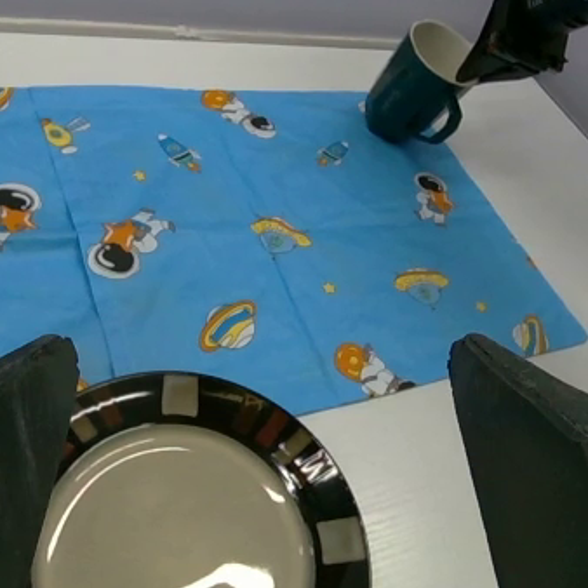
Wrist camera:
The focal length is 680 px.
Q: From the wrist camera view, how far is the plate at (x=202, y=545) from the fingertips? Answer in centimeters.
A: 29.1
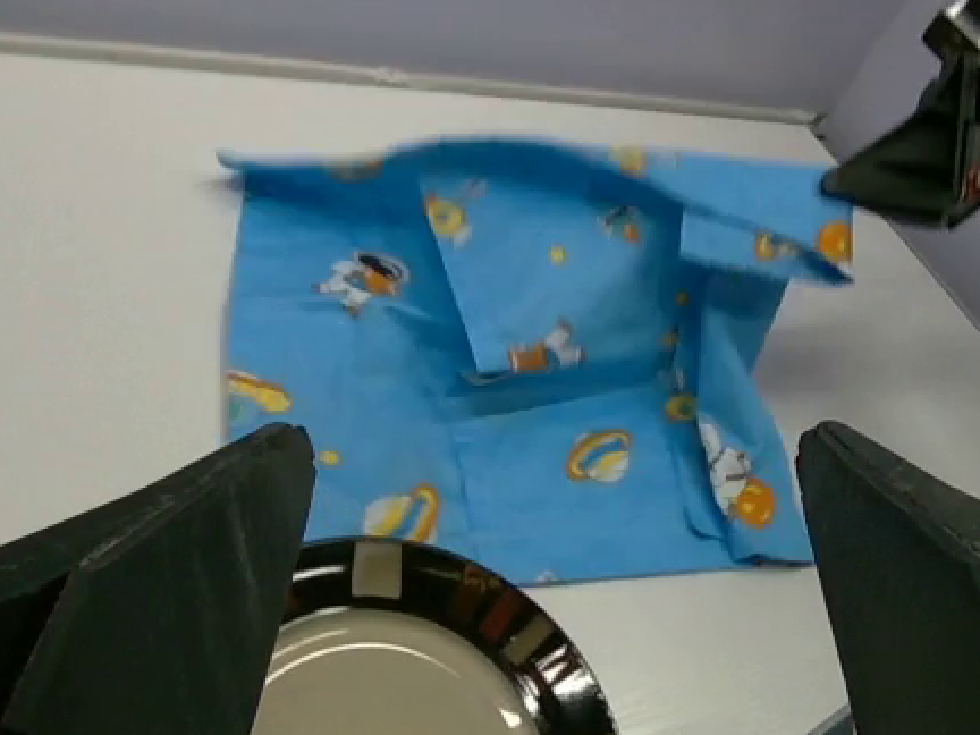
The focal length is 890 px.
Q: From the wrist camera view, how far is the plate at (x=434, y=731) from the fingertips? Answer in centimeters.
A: 29.7
